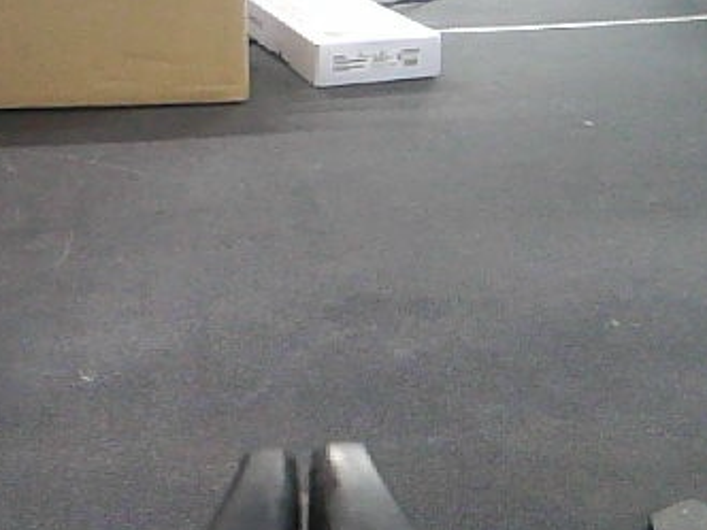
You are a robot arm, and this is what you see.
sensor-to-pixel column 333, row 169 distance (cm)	84.1
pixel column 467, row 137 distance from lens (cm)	93.0
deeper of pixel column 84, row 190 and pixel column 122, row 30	pixel column 122, row 30
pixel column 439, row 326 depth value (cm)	57.4
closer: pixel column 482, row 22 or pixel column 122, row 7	pixel column 122, row 7
